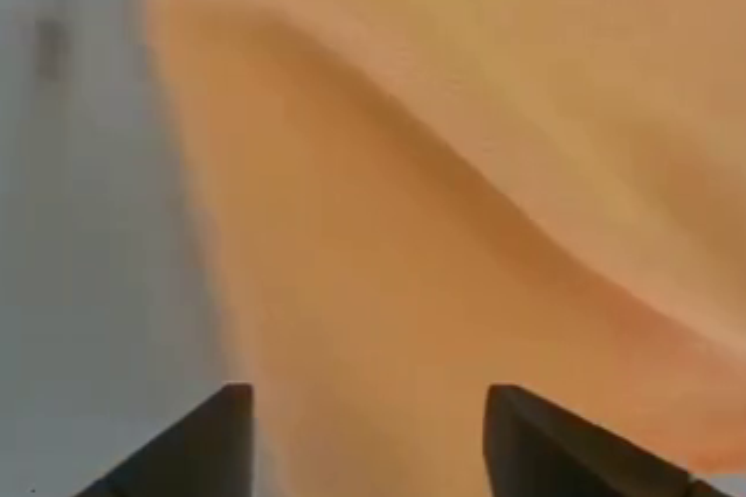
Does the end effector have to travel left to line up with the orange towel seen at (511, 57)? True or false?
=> False
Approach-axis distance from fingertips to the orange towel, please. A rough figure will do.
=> 6 cm
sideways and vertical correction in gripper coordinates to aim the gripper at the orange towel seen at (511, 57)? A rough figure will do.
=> Right 3 cm / up 4 cm
